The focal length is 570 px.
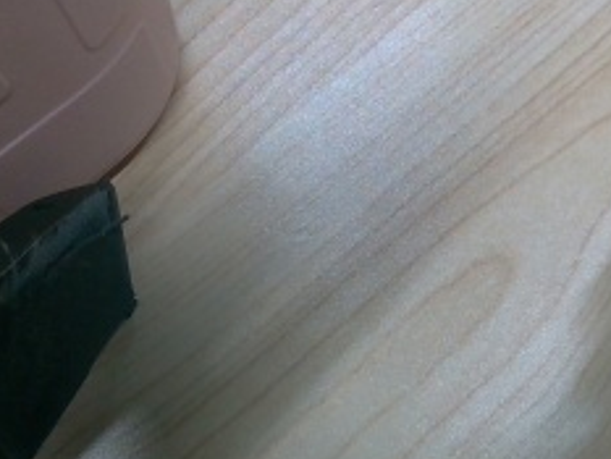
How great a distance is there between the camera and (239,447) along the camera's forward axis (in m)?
0.090

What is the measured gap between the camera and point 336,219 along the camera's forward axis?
102mm

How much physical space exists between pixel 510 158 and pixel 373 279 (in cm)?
3.5

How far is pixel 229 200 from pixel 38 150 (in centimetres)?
3.2

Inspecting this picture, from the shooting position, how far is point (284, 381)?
3.65 inches

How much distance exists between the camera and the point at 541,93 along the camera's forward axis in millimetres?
107

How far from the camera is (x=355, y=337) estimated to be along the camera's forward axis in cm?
9.4

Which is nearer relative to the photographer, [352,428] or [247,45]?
[352,428]

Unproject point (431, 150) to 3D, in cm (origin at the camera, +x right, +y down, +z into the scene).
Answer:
(2.4, -1.5, 10.5)

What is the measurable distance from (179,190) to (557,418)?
0.247 feet

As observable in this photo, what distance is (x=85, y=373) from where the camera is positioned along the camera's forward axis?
0.078 m

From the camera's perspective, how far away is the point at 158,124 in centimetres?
11.1

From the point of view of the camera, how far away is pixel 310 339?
0.310 feet

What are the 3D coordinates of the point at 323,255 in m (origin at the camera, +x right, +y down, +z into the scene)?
(0.003, 0.005, 0.099)

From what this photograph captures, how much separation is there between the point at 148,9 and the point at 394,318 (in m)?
0.064

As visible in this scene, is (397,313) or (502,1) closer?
(397,313)

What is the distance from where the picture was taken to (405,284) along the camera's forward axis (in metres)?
0.096

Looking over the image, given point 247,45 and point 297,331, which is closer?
point 297,331

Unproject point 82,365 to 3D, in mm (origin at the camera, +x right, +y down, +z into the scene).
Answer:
(-29, 18, 78)

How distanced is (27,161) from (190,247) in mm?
30

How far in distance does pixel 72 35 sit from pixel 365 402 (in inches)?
2.69
